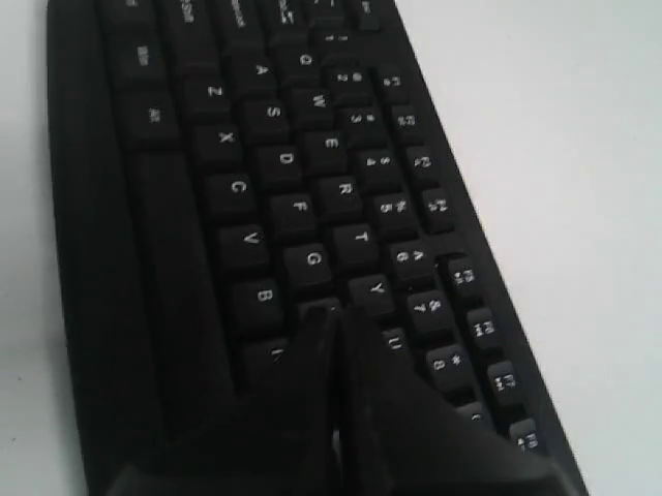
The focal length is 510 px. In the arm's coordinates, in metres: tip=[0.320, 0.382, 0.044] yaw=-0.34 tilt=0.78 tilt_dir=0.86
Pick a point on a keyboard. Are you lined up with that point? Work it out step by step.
Keyboard: at (256, 171)
Going straight down, the gripper lands at: (296, 378)
Gap right in the image ≈ -0.015 m
Gap up in the image ≈ 0.066 m
Image right, in the arm's axes = (cos(yaw), sin(yaw)) = (cos(-0.34), sin(-0.34)) = (0.943, -0.333)
Image up, in the arm's axes = (-sin(yaw), cos(yaw)) = (0.333, 0.943)
Move = gap right × image right + gap up × image up = -0.015 × (0.943, -0.333) + 0.066 × (0.333, 0.943) = (0.008, 0.067) m
Goal = tip + move = (0.320, 0.382) + (0.008, 0.067) = (0.328, 0.449) m
Length of the move = √(0.008² + 0.067²) = 0.067 m
Lined up (within 0.02 m)? 0.067 ≥ 0.02, so no
